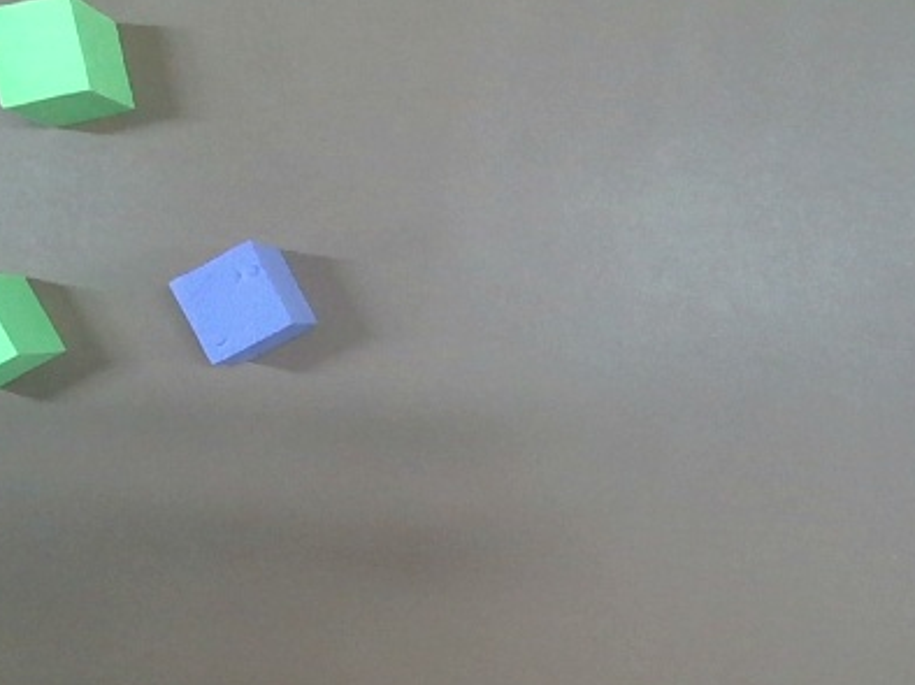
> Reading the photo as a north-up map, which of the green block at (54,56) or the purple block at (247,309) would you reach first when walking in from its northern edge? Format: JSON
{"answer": "the green block"}
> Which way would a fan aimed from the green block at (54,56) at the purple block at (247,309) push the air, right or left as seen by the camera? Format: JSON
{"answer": "right"}
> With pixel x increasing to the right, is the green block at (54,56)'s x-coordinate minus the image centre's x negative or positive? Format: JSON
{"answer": "negative"}
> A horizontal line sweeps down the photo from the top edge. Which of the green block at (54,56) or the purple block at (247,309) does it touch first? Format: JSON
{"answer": "the green block"}
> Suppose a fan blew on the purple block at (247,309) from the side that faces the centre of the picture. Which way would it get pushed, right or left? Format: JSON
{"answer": "left"}
